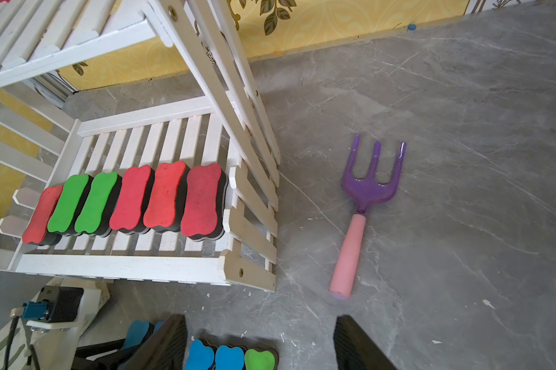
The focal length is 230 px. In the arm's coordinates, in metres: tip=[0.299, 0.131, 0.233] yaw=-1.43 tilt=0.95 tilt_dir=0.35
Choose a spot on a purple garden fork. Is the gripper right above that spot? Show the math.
Purple garden fork: pixel (369, 188)
Going straight down, the gripper lands at: (308, 321)
Error right in the picture ≈ 0.099 m
Error up in the picture ≈ 0.158 m
Picture right, in the arm's axes = (cos(yaw), sin(yaw)) = (cos(-1.43), sin(-1.43)) = (0.140, -0.990)
Picture up, in the arm's axes = (-sin(yaw), cos(yaw)) = (0.990, 0.140)
Move = error right · picture right + error up · picture up = 0.099 · (0.140, -0.990) + 0.158 · (0.990, 0.140) = (0.170, -0.076) m
Goal = tip + move = (0.299, 0.131) + (0.170, -0.076) = (0.469, 0.055) m
Distance to move = √(0.170² + (-0.076)²) = 0.186 m
Lined up (within 0.02 m)? 0.186 ≥ 0.02, so no
